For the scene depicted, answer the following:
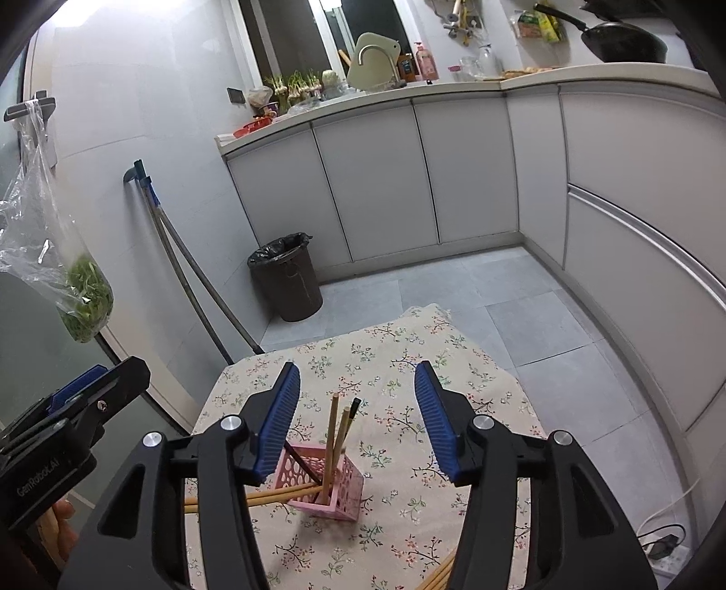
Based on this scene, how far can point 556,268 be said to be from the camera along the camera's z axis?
88.1 centimetres

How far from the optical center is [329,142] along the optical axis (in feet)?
3.211

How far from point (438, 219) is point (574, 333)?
0.731m

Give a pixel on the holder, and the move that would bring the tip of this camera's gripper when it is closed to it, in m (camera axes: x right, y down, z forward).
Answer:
(338, 488), offset (-0.021, 0.152, 0.105)

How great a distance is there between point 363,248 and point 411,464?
1.028m

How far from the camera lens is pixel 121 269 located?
48.6 cm

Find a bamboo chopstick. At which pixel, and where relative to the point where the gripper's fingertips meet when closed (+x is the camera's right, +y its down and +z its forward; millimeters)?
(332, 431), offset (-21, 66, 71)

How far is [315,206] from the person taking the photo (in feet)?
3.723

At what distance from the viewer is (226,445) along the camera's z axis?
0.219 feet

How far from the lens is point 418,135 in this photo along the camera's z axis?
946mm

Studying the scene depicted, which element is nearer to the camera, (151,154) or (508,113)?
(151,154)

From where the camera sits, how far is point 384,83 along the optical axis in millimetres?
1139

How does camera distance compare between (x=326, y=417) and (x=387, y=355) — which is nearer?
(x=326, y=417)

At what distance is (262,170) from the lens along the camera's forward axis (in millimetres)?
1045

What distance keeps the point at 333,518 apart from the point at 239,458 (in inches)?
12.60

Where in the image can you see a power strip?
[670,563]

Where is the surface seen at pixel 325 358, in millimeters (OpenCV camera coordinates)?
(-63, 110, 522)

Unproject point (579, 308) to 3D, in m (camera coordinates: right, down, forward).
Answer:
(0.785, 0.029, 0.762)

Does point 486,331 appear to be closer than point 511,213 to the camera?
Yes

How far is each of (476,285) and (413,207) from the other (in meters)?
0.418
